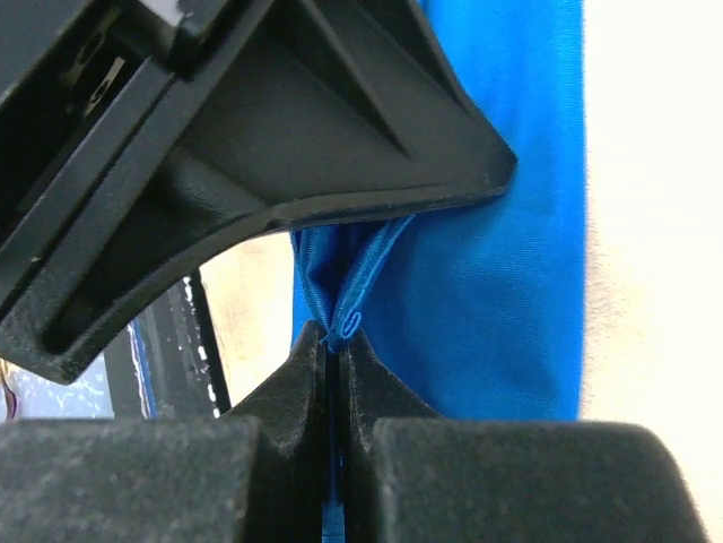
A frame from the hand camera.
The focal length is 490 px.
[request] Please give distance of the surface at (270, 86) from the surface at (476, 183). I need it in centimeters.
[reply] 5.8 cm
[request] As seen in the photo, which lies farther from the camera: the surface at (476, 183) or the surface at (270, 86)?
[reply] The surface at (476, 183)
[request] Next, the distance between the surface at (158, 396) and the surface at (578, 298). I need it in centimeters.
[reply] 23.2 cm
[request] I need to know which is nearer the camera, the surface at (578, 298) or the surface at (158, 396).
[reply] The surface at (578, 298)
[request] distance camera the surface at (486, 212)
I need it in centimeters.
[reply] 14.4 cm
